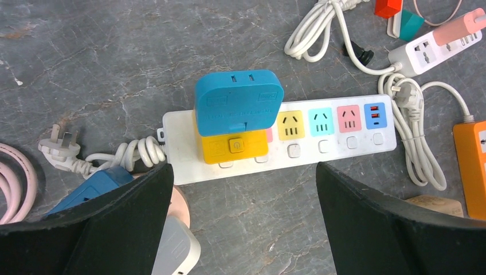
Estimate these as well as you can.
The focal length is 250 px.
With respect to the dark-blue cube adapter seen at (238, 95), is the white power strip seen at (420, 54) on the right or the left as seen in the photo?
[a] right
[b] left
[a]
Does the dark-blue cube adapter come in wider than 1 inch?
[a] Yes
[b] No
[a]
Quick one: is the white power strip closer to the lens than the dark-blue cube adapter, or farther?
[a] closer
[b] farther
[b]
